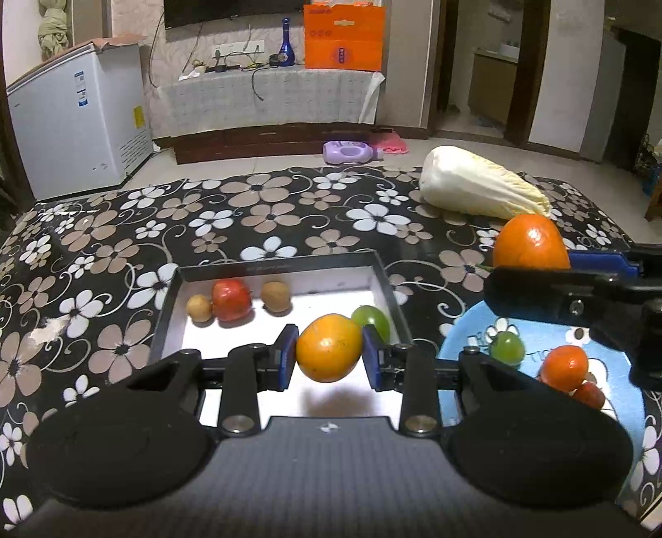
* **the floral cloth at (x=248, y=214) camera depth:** 37.9 cm
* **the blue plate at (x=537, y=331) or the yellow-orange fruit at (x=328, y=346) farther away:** The blue plate
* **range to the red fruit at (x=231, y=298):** 23.2 cm
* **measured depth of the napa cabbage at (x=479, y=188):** 34.9 cm
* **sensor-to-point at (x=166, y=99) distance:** 134.5 cm
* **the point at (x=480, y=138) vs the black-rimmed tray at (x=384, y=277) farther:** The point at (x=480, y=138)
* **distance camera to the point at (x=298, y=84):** 140.6 cm
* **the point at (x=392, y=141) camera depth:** 182.5 cm
